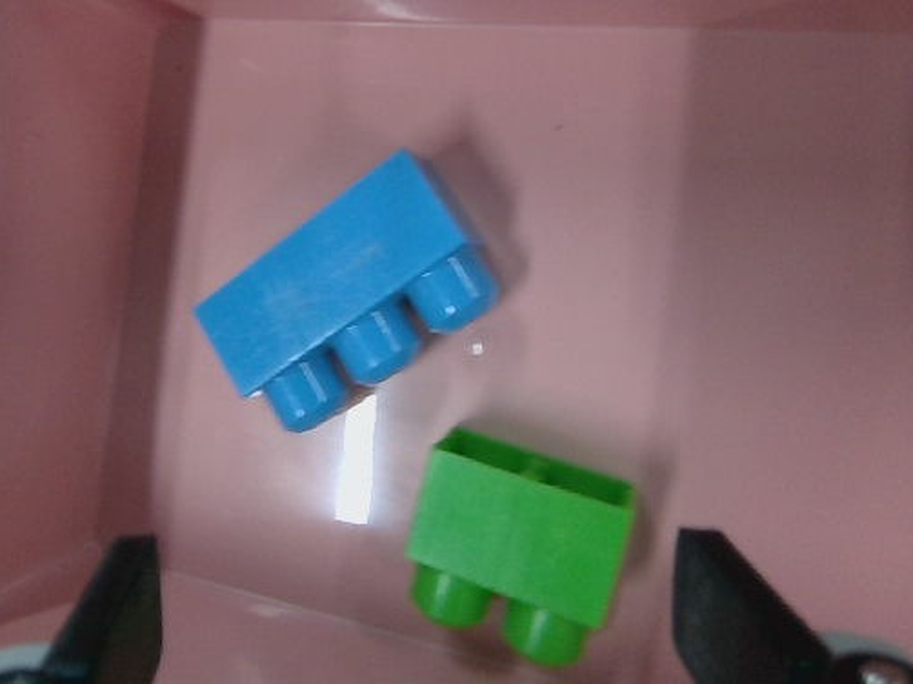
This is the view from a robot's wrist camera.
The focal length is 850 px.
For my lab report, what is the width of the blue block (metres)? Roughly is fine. 0.06 metres.
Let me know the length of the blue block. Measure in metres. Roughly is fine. 0.10 metres.
